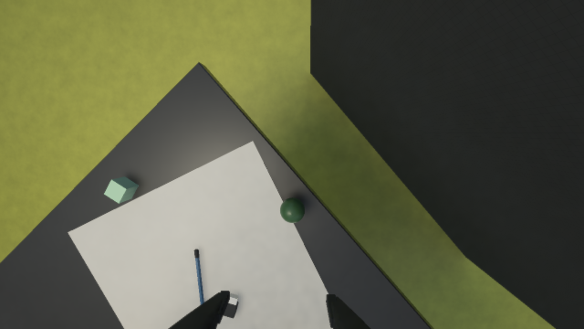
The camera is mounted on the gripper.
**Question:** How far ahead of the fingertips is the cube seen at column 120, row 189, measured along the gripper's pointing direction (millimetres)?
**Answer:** 216

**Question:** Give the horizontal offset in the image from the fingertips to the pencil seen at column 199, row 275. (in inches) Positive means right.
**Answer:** -6.2

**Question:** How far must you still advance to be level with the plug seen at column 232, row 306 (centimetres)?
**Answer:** 22.4

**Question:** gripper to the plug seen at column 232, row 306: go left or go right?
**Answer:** left

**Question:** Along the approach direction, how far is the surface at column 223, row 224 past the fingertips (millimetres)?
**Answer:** 235

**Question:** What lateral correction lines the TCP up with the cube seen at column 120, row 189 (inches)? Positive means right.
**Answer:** -10.7

